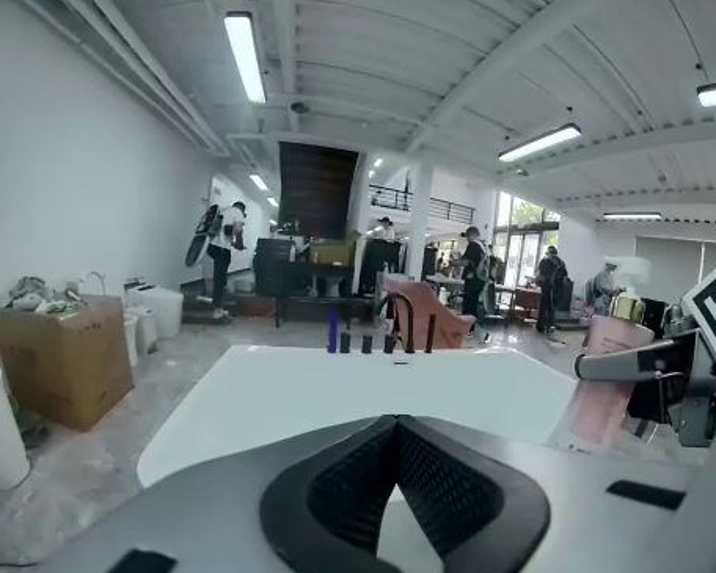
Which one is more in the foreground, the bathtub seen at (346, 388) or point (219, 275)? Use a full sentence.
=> Of the bathtub seen at (346, 388) and point (219, 275), the camera is closer to the bathtub seen at (346, 388).
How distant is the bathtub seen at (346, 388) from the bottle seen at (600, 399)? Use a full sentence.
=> The distance from the bottle seen at (600, 399) to the bathtub seen at (346, 388) is 0.92 meters.
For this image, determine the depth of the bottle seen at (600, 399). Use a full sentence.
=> From where the picture was taken, the bottle seen at (600, 399) is about 0.15 meters away.
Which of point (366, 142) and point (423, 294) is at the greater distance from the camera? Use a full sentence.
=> When point (366, 142) and point (423, 294) are compared by camera distance, the farther is point (366, 142).
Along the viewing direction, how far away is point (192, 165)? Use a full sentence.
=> The camera sees point (192, 165) at a depth of 3.33 meters.
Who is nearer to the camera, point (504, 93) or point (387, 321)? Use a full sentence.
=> Weighing point (504, 93) against point (387, 321) for camera distance, the nearer is point (504, 93).
